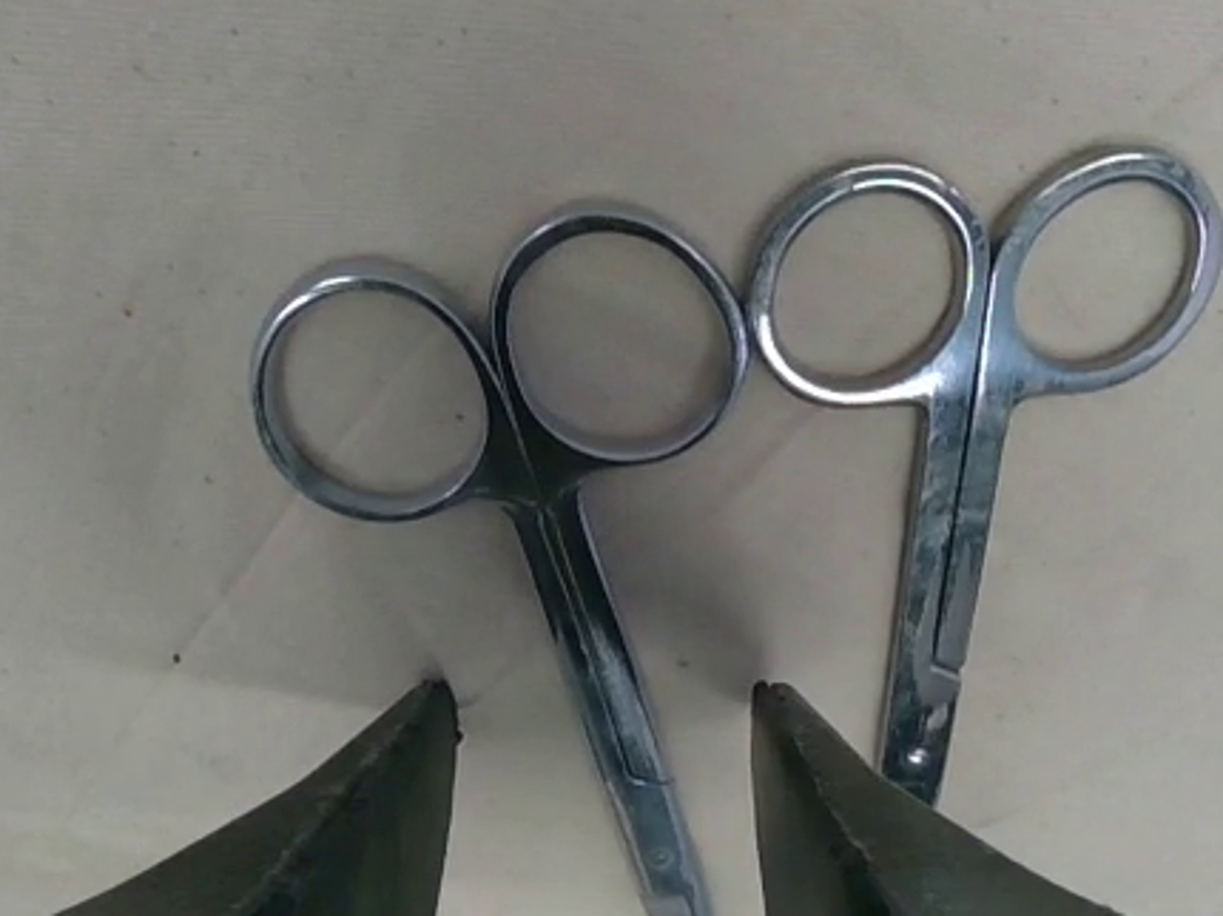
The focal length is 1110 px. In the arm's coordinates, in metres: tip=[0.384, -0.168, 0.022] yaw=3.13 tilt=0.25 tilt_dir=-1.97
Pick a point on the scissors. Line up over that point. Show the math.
Scissors: pixel (974, 368)
Spot straight below the gripper: (604, 686)
Gap right in the picture: about 0.043 m
Gap up in the picture: about 0.047 m
Picture right, in the arm's axes = (cos(yaw), sin(yaw)) = (cos(3.13), sin(3.13)) = (-1.000, 0.012)
Picture up, in the arm's axes = (-sin(yaw), cos(yaw)) = (-0.012, -1.000)
Move = gap right * picture right + gap up * picture up = 0.043 * (-1.000, 0.012) + 0.047 * (-0.012, -1.000) = (-0.044, -0.046) m
Target = tip + move = (0.384, -0.168) + (-0.044, -0.046) = (0.340, -0.214) m
Length of the move = sqrt((-0.044)^2 + (-0.046)^2) = 0.064 m
Lined up to begin with (within 0.02 m)? 0.064 >= 0.02, so no
